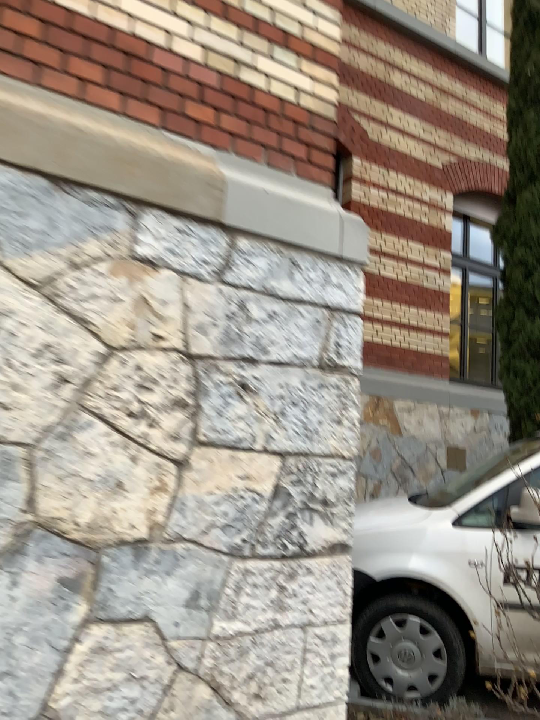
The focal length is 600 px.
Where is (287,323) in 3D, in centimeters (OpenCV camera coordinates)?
(6, -10, 201)

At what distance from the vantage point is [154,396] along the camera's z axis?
174 cm

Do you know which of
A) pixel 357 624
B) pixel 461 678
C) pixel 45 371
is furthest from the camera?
pixel 357 624

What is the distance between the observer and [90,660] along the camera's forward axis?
1566mm

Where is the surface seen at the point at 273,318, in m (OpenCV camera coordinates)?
(0.01, -0.11, 1.98)

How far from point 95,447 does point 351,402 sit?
89 centimetres

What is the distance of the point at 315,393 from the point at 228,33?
1316mm

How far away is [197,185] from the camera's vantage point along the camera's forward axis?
1.87 metres

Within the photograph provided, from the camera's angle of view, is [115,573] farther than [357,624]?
No

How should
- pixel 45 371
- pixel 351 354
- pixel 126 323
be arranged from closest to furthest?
pixel 45 371, pixel 126 323, pixel 351 354

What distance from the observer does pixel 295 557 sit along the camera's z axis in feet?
6.31

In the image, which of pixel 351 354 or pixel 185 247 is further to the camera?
pixel 351 354

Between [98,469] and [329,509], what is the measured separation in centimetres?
81

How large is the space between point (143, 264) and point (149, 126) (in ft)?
1.59

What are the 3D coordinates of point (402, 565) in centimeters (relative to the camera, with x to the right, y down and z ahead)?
(76, 121, 339)

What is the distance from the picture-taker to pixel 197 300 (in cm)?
185

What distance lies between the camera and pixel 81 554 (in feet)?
5.22

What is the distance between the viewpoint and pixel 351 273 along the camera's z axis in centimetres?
216

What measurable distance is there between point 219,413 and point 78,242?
65cm

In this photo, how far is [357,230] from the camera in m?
2.19

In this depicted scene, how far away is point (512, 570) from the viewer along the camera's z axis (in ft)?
7.98

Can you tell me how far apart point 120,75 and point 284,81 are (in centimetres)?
65

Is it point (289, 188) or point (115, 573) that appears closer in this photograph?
point (115, 573)
